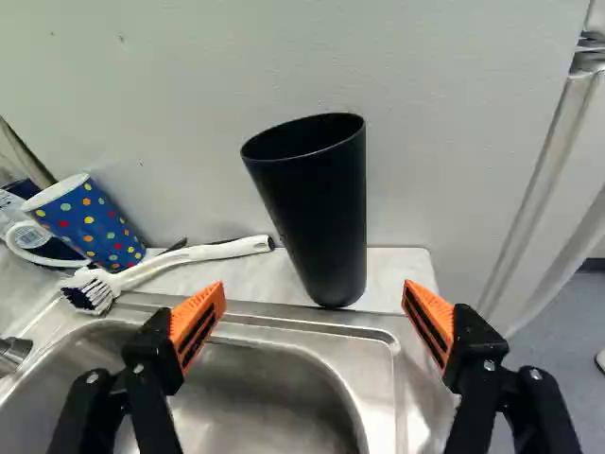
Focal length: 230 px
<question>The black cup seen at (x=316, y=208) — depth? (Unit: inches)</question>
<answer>In camera coordinates, the black cup seen at (x=316, y=208) has a depth of 6.0 inches.</answer>
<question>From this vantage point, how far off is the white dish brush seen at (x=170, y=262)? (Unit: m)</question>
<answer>The white dish brush seen at (x=170, y=262) lies at roughly 0.335 metres from the camera.</answer>
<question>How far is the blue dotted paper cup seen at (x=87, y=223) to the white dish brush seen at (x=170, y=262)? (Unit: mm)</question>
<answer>Between the blue dotted paper cup seen at (x=87, y=223) and the white dish brush seen at (x=170, y=262), the distance is 117 millimetres.</answer>
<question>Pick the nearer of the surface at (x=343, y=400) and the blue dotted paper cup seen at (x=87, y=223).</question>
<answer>Comparing how far the surface at (x=343, y=400) and the blue dotted paper cup seen at (x=87, y=223) are from the camera, the nearer is the surface at (x=343, y=400).</answer>
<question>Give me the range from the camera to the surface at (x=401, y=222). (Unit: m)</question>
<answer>The surface at (x=401, y=222) lies at roughly 0.259 metres from the camera.</answer>
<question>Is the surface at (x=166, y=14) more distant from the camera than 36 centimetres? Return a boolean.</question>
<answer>false</answer>
